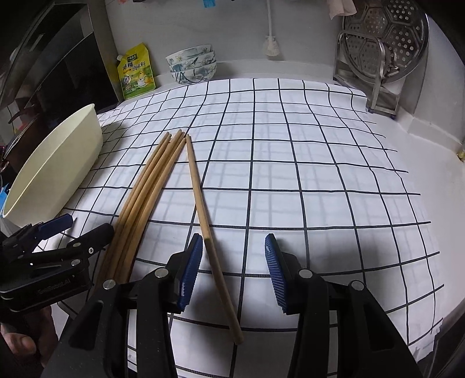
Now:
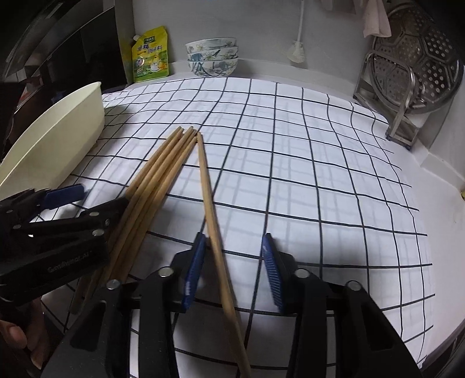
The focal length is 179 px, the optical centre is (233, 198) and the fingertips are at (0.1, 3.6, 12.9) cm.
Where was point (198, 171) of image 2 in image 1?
[187, 165]
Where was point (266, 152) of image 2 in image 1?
[247, 140]
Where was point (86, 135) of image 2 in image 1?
[88, 152]
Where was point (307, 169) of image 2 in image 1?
[286, 149]
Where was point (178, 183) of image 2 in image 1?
[172, 178]
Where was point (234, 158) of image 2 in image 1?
[219, 150]
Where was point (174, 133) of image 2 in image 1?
[164, 138]
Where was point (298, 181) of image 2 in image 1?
[278, 159]
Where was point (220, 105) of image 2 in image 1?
[204, 107]
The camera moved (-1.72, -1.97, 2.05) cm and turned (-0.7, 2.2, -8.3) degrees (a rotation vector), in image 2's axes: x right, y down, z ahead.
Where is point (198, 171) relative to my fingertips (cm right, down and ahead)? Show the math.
Same point in image 1: (187, 165)
Lens distortion: small
Corrected for the turn = (187, 165) rotated by (0.7, -2.2, 8.3) degrees = (185, 156)
Disparity in y = 156 - 171 = -15 px
Pixels from centre = 156 - 198 = -42 px
Depth = (focal length · move down - pixels from centre · move ahead) / disparity = (179 · (-1.97) - (-42) · 2.05) / (-15) = (-352.63 - (-86.1)) / (-15) = -266.53 / (-15) = 17.8 cm
Right of the camera ≈ -3.6 cm
Down from the camera ≈ -2.8 cm
Offset = (right, down, depth) - fingertips = (-3.6, -2.8, 17.8) - (0.1, 3.6, 12.9) = (-3.7, -6.4, 4.9) cm
Is that point where the fingertips would close? no
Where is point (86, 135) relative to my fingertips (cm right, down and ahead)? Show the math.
Same point in image 1: (88, 152)
Lens distortion: too large to triangulate
Depth by eye ≈ 17.1 cm
Right of the camera ≈ -20.2 cm
Down from the camera ≈ -8.7 cm
Offset = (right, down, depth) - fingertips = (-20.2, -8.7, 17.1) - (0.1, 3.6, 12.9) = (-20.3, -12.3, 4.2) cm
Is that point where the fingertips would close? no
